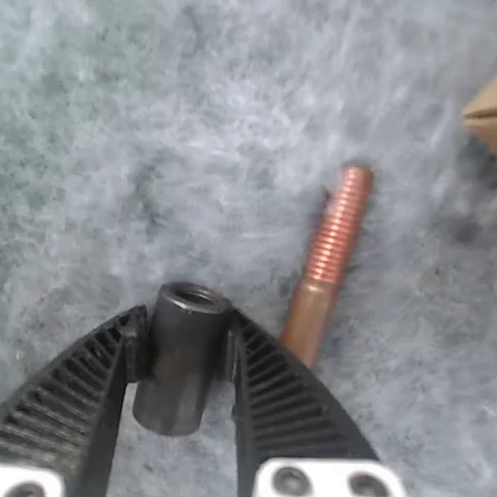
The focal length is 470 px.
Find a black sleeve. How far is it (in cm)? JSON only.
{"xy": [179, 362], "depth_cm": 11.3}
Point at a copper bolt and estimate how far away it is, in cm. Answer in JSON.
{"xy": [326, 264], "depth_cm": 11.1}
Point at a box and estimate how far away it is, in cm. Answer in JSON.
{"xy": [494, 109], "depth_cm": 9.5}
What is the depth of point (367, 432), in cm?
12.4
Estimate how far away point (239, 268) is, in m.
0.119
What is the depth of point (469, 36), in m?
0.105
